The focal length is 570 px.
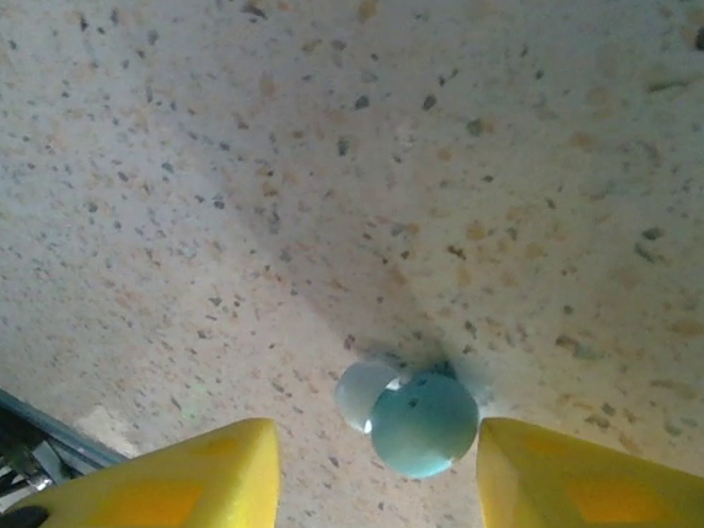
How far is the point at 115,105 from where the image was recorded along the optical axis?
0.343 feet

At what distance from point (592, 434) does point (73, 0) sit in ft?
0.361

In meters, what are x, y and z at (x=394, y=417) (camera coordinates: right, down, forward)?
(0.007, 0.025, 0.095)

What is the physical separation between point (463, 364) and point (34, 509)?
62 millimetres

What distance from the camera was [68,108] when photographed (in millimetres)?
114

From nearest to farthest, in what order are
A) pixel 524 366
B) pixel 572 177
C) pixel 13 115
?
pixel 572 177
pixel 524 366
pixel 13 115

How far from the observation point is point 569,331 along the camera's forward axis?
3.08 inches

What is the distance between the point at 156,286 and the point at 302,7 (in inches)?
3.47

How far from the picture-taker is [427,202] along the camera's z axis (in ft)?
0.258

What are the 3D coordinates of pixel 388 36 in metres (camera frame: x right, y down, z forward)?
(0.004, -0.027, 0.067)

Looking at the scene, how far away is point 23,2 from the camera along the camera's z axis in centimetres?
10.2

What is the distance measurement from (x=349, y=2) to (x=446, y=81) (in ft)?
0.050

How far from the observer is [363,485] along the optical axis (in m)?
0.141

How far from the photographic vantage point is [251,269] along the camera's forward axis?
0.112 metres

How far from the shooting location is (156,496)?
0.240 feet

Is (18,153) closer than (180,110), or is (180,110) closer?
(180,110)

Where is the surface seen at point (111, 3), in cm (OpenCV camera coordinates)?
(-3.8, -4.2, 8.9)

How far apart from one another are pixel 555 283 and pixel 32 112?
113 millimetres

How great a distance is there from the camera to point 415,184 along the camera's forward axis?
78 mm

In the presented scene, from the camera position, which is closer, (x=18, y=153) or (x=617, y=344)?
(x=617, y=344)

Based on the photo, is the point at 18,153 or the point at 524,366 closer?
the point at 524,366

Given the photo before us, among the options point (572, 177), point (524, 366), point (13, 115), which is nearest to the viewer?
point (572, 177)

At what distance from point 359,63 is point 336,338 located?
56 mm
